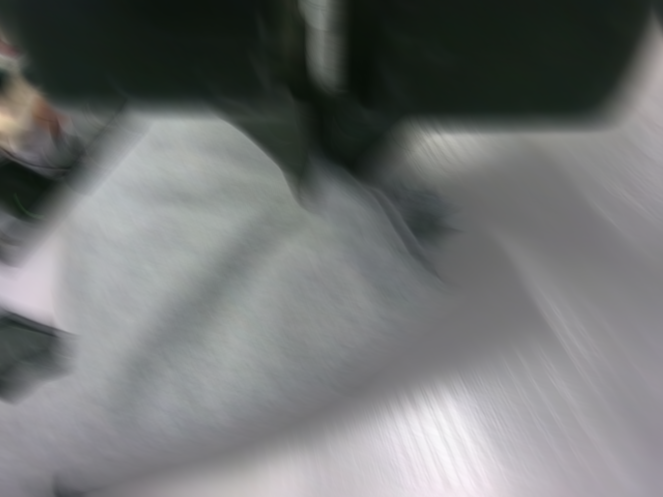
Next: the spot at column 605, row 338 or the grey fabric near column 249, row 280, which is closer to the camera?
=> The spot at column 605, row 338.
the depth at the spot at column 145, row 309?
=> 168 millimetres.
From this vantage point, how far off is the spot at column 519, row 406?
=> 83 millimetres.
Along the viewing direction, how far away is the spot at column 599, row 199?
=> 90 millimetres.
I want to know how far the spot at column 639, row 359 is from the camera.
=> 74 millimetres.
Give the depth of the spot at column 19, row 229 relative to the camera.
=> 510 millimetres.
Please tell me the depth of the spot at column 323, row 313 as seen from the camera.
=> 109 millimetres.
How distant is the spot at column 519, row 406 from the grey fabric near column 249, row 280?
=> 87 millimetres.
